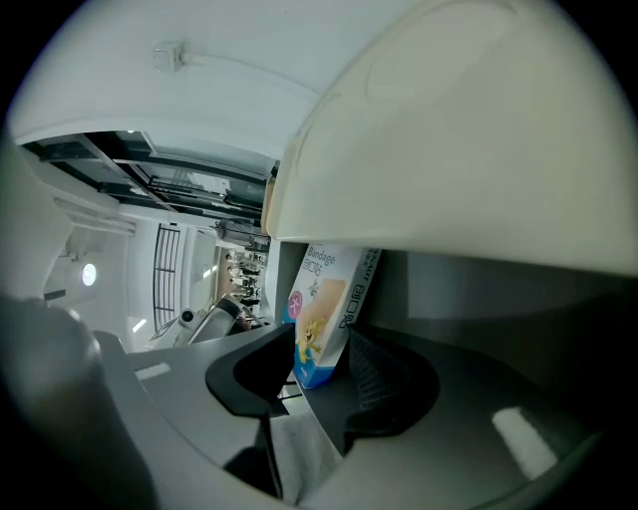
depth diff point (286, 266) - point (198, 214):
-2786 mm.
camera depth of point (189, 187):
1639 mm.
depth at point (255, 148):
556 mm.
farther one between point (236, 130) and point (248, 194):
Point (248, 194).
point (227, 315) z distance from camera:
124 mm.
